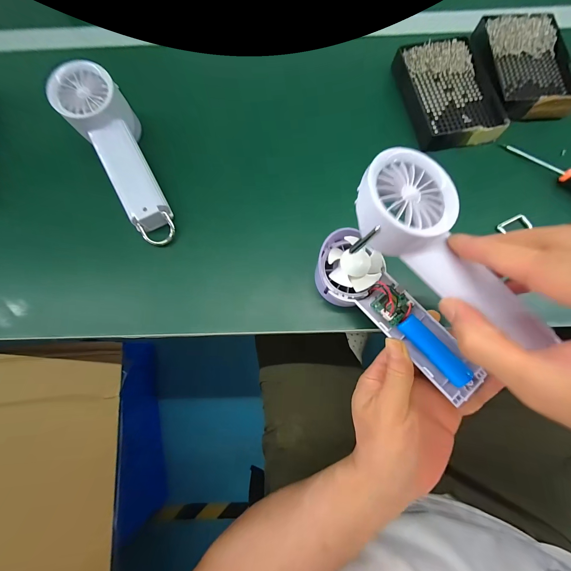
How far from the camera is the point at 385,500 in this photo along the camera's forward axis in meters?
0.217

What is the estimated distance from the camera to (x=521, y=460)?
1.269 feet

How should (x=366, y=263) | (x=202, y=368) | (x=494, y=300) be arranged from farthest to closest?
(x=202, y=368)
(x=366, y=263)
(x=494, y=300)

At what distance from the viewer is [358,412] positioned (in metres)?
0.234

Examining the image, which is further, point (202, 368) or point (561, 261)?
point (202, 368)

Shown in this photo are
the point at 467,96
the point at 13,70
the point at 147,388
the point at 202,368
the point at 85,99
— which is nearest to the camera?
the point at 85,99

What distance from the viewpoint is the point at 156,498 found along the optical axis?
804mm

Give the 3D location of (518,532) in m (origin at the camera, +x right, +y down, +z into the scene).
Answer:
(0.275, 0.292, 0.310)

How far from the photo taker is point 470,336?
154 mm

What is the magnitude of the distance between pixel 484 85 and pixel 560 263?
1.009ft

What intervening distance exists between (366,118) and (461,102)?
0.106 m

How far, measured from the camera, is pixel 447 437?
0.763ft

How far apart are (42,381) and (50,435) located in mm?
117

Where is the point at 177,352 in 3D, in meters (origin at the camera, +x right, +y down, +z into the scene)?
(-0.359, 0.221, 0.871)

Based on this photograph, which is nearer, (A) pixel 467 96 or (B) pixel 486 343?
(B) pixel 486 343

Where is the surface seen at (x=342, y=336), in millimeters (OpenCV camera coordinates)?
(108, 97, 498)

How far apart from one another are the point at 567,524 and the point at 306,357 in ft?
1.304

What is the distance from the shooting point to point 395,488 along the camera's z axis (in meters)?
0.213

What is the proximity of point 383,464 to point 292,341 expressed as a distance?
297mm

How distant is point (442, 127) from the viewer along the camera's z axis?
11.86 inches

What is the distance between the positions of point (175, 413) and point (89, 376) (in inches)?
14.20

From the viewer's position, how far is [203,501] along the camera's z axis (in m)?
0.879

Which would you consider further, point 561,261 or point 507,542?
point 507,542
